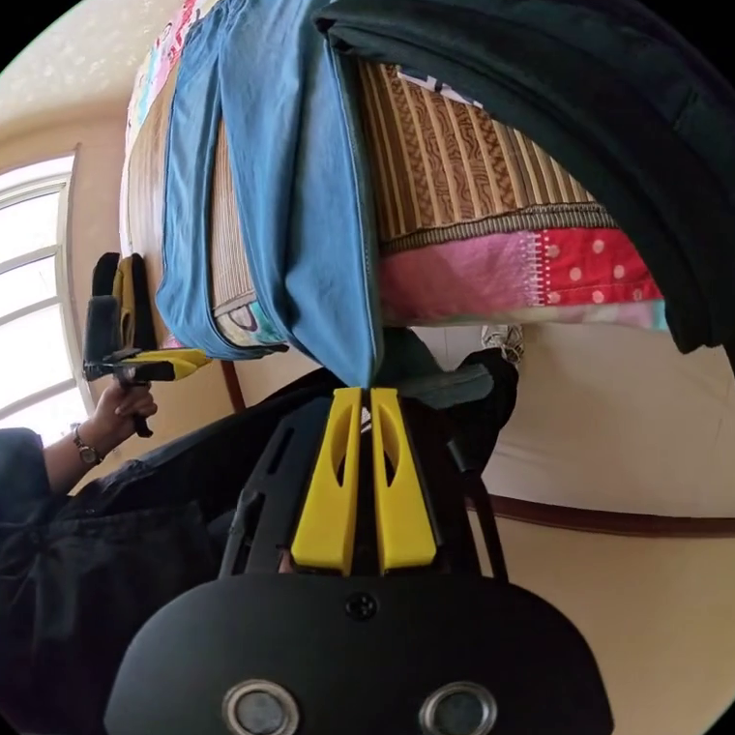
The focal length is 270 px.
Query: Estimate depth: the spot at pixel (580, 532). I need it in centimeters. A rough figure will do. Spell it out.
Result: sixty-five centimetres
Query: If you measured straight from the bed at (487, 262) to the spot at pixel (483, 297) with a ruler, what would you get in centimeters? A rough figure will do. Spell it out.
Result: three centimetres
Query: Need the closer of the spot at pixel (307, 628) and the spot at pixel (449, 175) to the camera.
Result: the spot at pixel (307, 628)
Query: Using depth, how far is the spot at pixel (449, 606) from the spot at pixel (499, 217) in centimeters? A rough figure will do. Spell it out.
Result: nineteen centimetres
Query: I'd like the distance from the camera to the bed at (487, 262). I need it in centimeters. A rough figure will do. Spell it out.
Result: seventeen centimetres
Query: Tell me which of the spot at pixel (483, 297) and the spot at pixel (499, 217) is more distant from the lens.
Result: the spot at pixel (483, 297)
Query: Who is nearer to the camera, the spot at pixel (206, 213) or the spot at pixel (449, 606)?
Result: the spot at pixel (449, 606)
